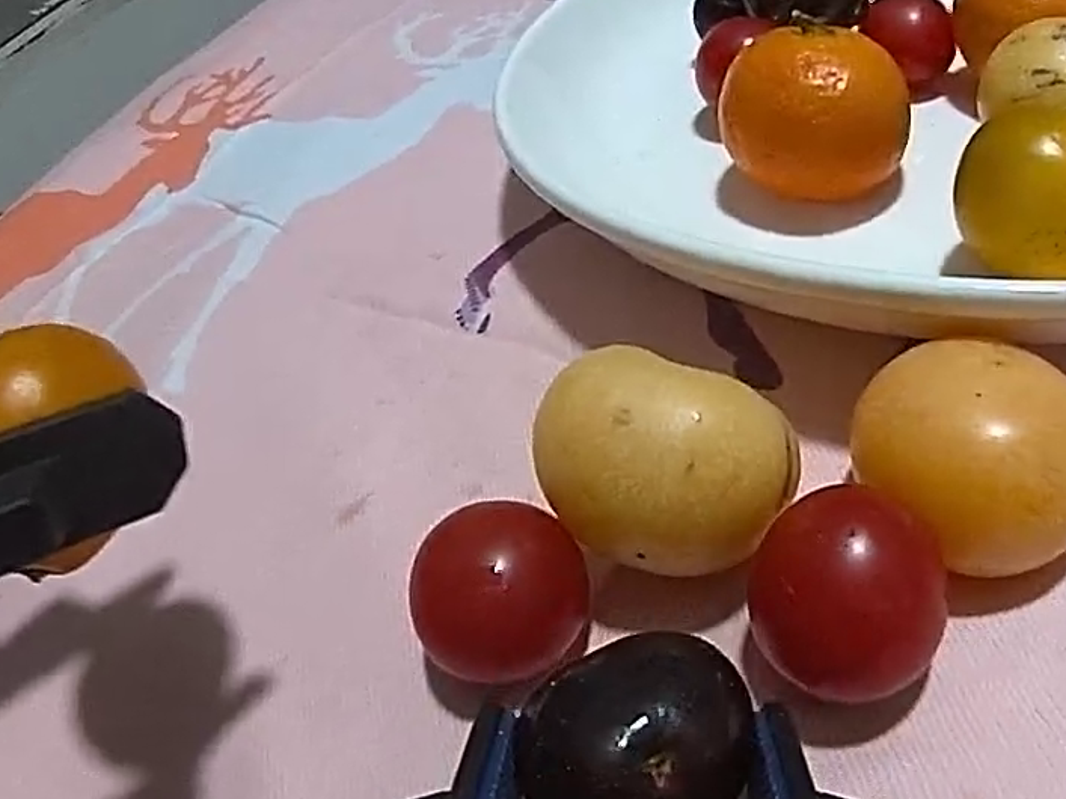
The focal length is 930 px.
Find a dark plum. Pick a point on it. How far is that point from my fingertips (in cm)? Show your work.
Where the fingertips would meet: pixel (645, 753), depth ≈ 12.9 cm
Dark plum: pixel (635, 763), depth ≈ 10.5 cm
Ahead = object depth − fingertip depth = 10.5 − 12.9 = -2.4 cm
Right of the fingertips ≈ -0.1 cm
Down from the fingertips ≈ -0.6 cm
Straight-line distance = √(ahead² + right² + down²) = √((-2.4)² + (-0.1)² + (-0.6)²) = 2.5 cm
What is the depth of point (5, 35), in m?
1.001
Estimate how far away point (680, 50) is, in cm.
28.1
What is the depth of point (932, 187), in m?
0.209
